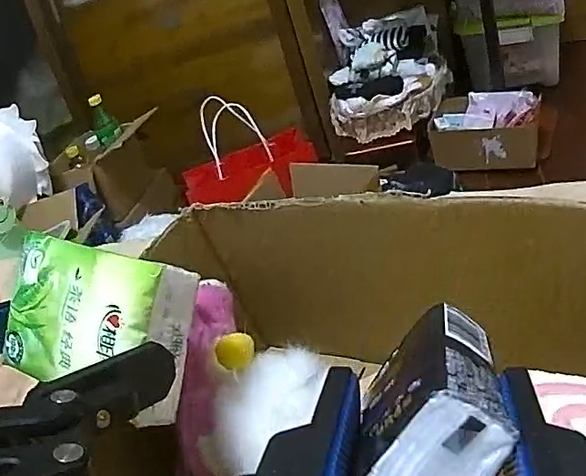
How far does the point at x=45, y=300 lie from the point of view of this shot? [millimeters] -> 188 millimeters
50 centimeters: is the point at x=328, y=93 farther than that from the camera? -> yes
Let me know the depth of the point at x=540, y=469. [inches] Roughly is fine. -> 3 inches
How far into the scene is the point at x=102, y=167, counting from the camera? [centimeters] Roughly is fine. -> 114 centimeters
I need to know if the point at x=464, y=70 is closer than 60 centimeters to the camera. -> no
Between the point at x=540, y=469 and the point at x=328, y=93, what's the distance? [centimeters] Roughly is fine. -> 132 centimeters
